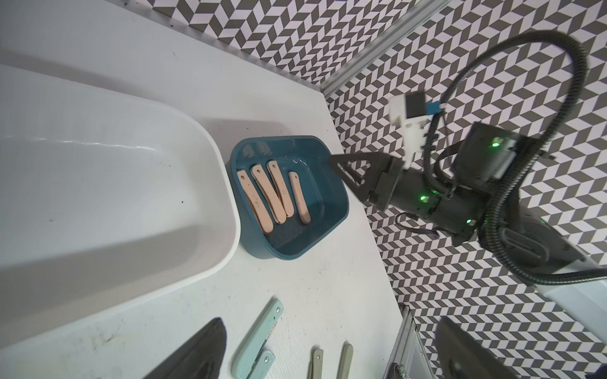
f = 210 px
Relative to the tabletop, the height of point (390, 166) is 20.8 cm.
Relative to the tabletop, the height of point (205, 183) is 3.7 cm.
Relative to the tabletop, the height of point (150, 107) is 6.7 cm.
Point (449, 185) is 26.0 cm above the tabletop.
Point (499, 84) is 39.8 cm above the tabletop.
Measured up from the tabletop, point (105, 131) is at 2.8 cm.
